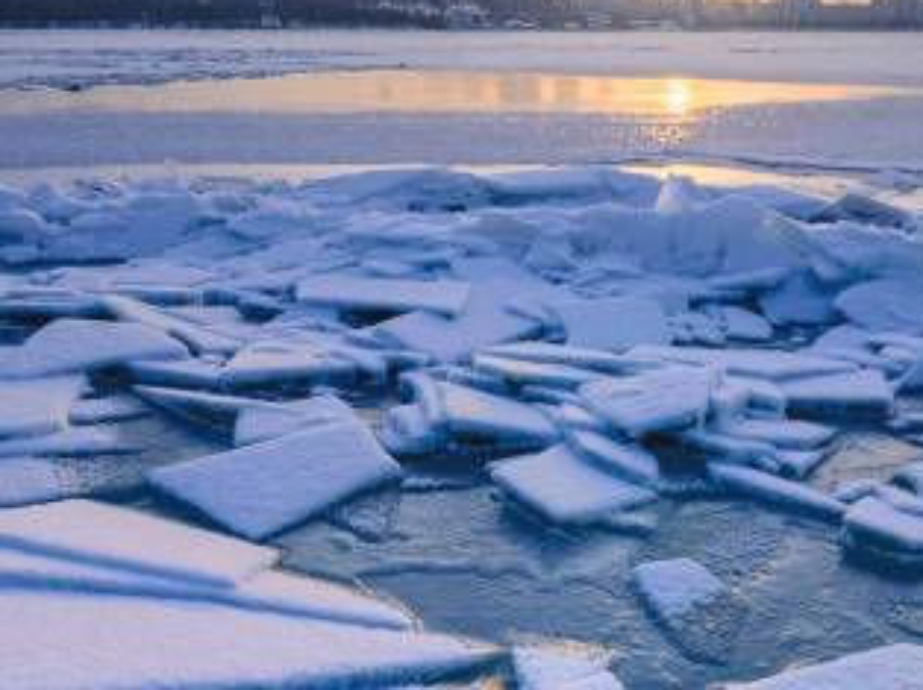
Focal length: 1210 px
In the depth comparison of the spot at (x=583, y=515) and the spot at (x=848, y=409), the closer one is the spot at (x=583, y=515).
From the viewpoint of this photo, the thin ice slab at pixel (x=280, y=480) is 3.1 m away.
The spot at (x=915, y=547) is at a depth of 2.9 m.
